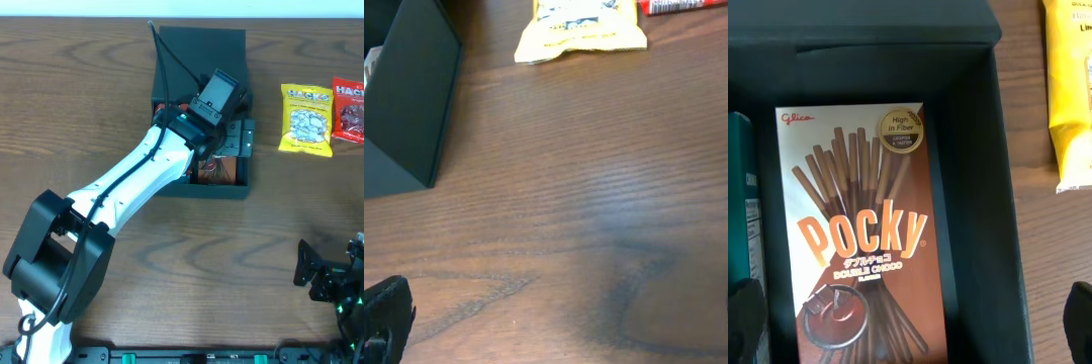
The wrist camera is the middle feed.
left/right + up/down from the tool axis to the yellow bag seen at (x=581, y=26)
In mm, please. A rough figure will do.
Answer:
13 mm right, then 75 mm up
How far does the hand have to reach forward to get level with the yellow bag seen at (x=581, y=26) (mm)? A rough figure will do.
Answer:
231 mm
